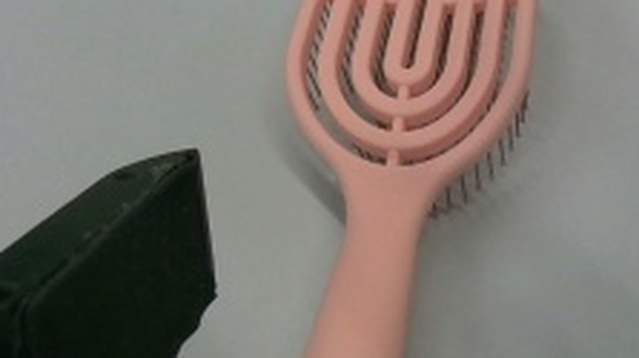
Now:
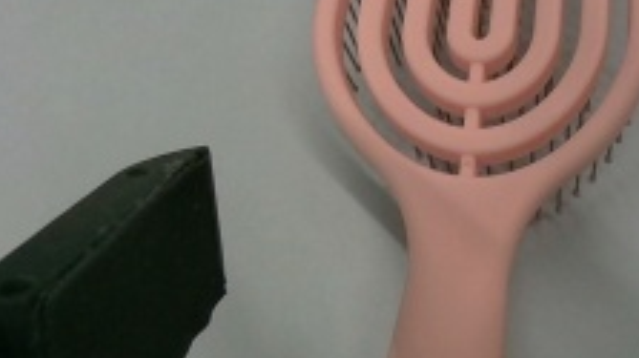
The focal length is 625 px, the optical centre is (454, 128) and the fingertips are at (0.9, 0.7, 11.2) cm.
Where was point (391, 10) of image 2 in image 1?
[344, 47]
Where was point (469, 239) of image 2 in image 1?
[389, 215]
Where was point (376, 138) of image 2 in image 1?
[330, 142]
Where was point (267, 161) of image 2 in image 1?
[246, 166]
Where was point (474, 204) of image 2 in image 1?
[395, 187]
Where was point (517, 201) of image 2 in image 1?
[427, 183]
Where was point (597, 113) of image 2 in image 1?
[487, 119]
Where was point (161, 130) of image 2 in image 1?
[160, 141]
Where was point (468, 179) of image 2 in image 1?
[392, 167]
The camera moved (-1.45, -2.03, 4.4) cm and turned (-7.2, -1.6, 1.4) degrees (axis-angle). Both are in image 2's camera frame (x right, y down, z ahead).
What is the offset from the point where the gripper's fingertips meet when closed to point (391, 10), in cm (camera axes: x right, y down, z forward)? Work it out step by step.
Match in image 1: (344, 47)
Lens distortion: small
Corrected for the turn = (344, 47) rotated by (7.2, 1.6, -1.4) degrees = (357, -31)
Parallax in y = -31 - 10 = -41 px
Pixels from centre = -31 - 128 = -159 px
Depth = (focal length * move down - pixels from centre * move ahead) / parallax = (625 * (-2.03) - (-159) * 4.4) / (-41) = (-1268.75 - (-699.6)) / (-41) = -569.15 / (-41) = 13.9 cm
Right of the camera = (x - centre x) * depth / focal length = (391 - 454) * 13.9 / 625 = -1.4 cm
Down from the camera = (y - centre y) * depth / focal length = (10 - 128) * 13.9 / 625 = -2.6 cm
From the fingertips = (right, down, depth) - fingertips = (-1.4, -2.6, 13.9) - (0.9, 0.7, 11.2) = (-2.3, -3.3, 2.7) cm
Would the fingertips close on that exact spot? no
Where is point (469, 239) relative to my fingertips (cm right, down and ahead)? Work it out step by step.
Match in image 1: (389, 215)
Lens distortion: small
Corrected for the turn = (389, 215) rotated by (7.2, 1.6, -1.4) degrees = (408, 137)
Parallax in y = 137 - 239 = -102 px
Pixels from centre = 137 - 128 = 9 px
Depth = (focal length * move down - pixels from centre * move ahead) / parallax = (625 * (-2.03) - 9 * 4.4) / (-102) = (-1268.75 - 39.6) / (-102) = -1308.35 / (-102) = 12.8 cm
Right of the camera = (x - centre x) * depth / focal length = (469 - 454) * 12.8 / 625 = 0.3 cm
Down from the camera = (y - centre y) * depth / focal length = (239 - 128) * 12.8 / 625 = 2.3 cm
From the fingertips = (right, down, depth) - fingertips = (0.3, 2.3, 12.8) - (0.9, 0.7, 11.2) = (-0.6, 1.6, 1.6) cm
Would the fingertips close on that exact spot? no
